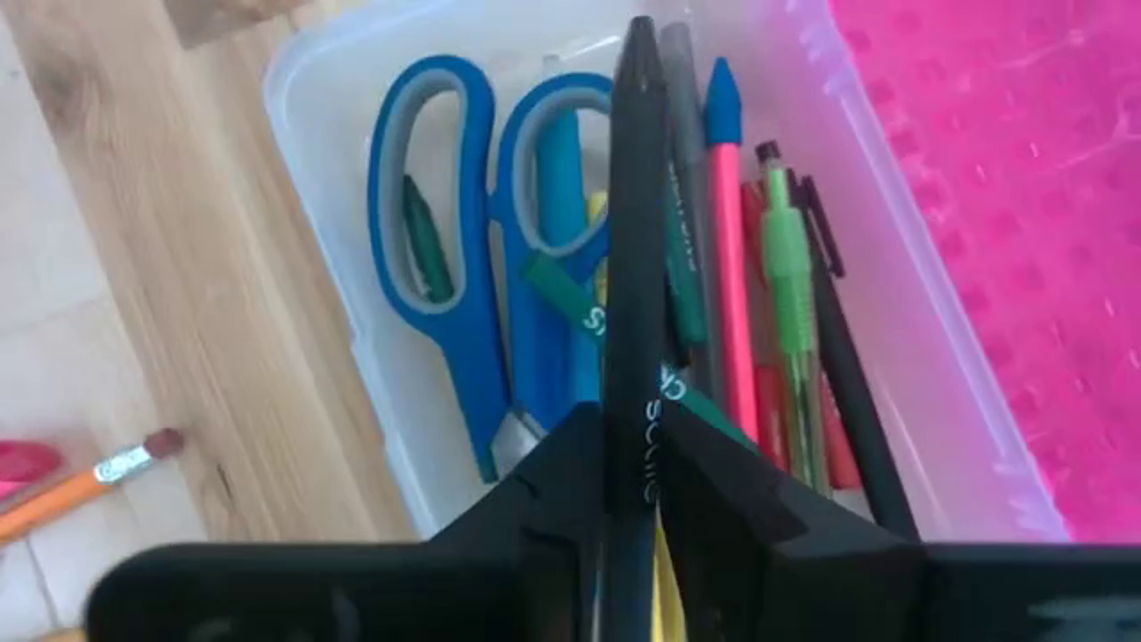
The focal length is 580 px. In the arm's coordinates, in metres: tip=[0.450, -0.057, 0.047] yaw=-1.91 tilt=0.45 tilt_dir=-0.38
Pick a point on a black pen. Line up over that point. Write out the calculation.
Black pen: at (639, 152)
Spot straight below the gripper: (626, 422)
Error right in the picture ≈ 0.000 m
Error up in the picture ≈ 0.045 m
Picture right, in the arm's axes = (cos(yaw), sin(yaw)) = (cos(-1.91), sin(-1.91)) = (-0.333, -0.943)
Picture up, in the arm's axes = (-sin(yaw), cos(yaw)) = (0.943, -0.333)
Move = error right × picture right + error up × picture up = 0.000 × (-0.333, -0.943) + 0.045 × (0.943, -0.333) = (0.042, -0.015) m
New position = tip + move = (0.450, -0.057) + (0.042, -0.015) = (0.492, -0.072) m
Distance to move = √(0.042² + (-0.015)²) = 0.045 m
Lined up before the move (within 0.02 m)? 0.045 ≥ 0.02, so no
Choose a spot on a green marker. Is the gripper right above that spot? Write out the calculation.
Green marker: at (430, 259)
Spot straight below the gripper: (626, 422)
Error right in the picture ≈ -0.048 m
Error up in the picture ≈ 0.039 m
Picture right, in the arm's axes = (cos(yaw), sin(yaw)) = (cos(-1.91), sin(-1.91)) = (-0.333, -0.943)
Picture up, in the arm's axes = (-sin(yaw), cos(yaw)) = (0.943, -0.333)
Move = error right × picture right + error up × picture up = -0.048 × (-0.333, -0.943) + 0.039 × (0.943, -0.333) = (0.053, 0.032) m
New position = tip + move = (0.450, -0.057) + (0.053, 0.032) = (0.503, -0.025) m
Distance to move = √(0.053² + 0.032²) = 0.062 m
Lined up (within 0.02 m)? 0.062 ≥ 0.02, so no
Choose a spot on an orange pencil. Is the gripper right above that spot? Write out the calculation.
Orange pencil: at (132, 460)
Spot straight below the gripper: (626, 422)
Error right in the picture ≈ -0.132 m
Error up in the picture ≈ -0.016 m
Picture right, in the arm's axes = (cos(yaw), sin(yaw)) = (cos(-1.91), sin(-1.91)) = (-0.333, -0.943)
Picture up, in the arm's axes = (-sin(yaw), cos(yaw)) = (0.943, -0.333)
Move = error right × picture right + error up × picture up = -0.132 × (-0.333, -0.943) + (-0.016) × (0.943, -0.333) = (0.029, 0.130) m
New position = tip + move = (0.450, -0.057) + (0.029, 0.130) = (0.479, 0.073) m
Distance to move = √(0.029² + 0.130²) = 0.133 m
Lined up (within 0.02 m)? 0.133 ≥ 0.02, so no
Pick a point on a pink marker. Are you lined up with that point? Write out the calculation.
Pink marker: at (722, 97)
Spot straight below the gripper: (626, 422)
Error right in the picture ≈ 0.032 m
Error up in the picture ≈ 0.086 m
Picture right, in the arm's axes = (cos(yaw), sin(yaw)) = (cos(-1.91), sin(-1.91)) = (-0.333, -0.943)
Picture up, in the arm's axes = (-sin(yaw), cos(yaw)) = (0.943, -0.333)
Move = error right × picture right + error up × picture up = 0.032 × (-0.333, -0.943) + 0.086 × (0.943, -0.333) = (0.070, -0.059) m
New position = tip + move = (0.450, -0.057) + (0.070, -0.059) = (0.520, -0.116) m
Distance to move = √(0.070² + (-0.059)²) = 0.092 m
Lined up (within 0.02 m)? 0.092 ≥ 0.02, so no
